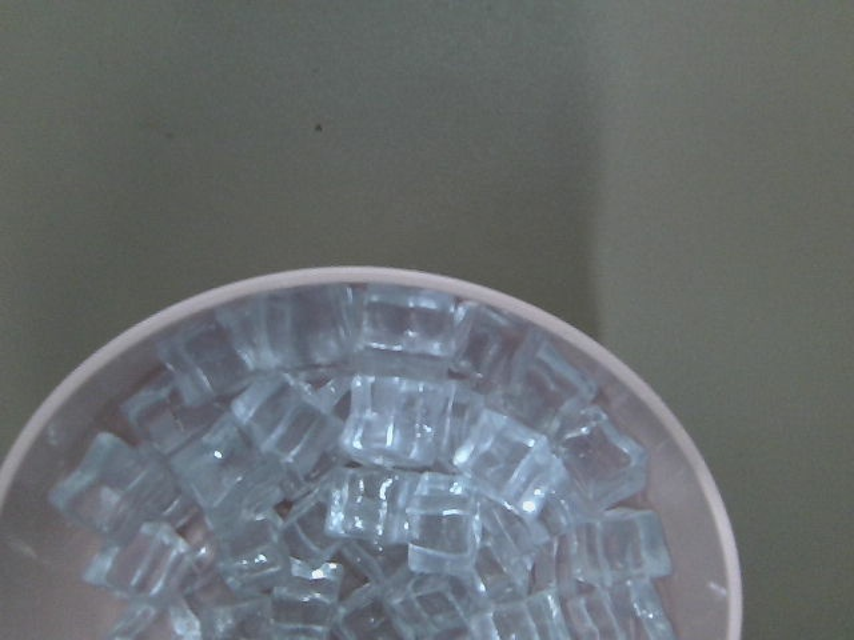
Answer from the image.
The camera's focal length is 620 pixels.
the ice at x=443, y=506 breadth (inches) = 0.9
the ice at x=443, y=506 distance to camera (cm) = 19.7
